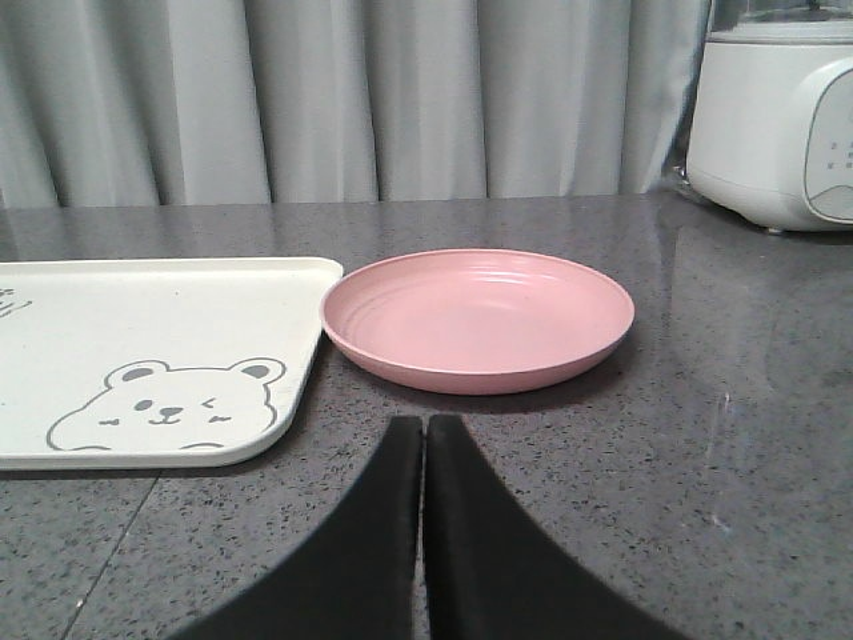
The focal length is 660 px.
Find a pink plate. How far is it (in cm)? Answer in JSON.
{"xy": [455, 320], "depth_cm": 44.8}
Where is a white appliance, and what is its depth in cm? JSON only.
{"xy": [771, 134], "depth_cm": 57.4}
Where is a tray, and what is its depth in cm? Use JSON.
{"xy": [143, 363], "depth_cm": 40.8}
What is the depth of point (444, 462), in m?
0.097
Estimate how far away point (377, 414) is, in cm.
35.4
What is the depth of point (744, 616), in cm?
23.2
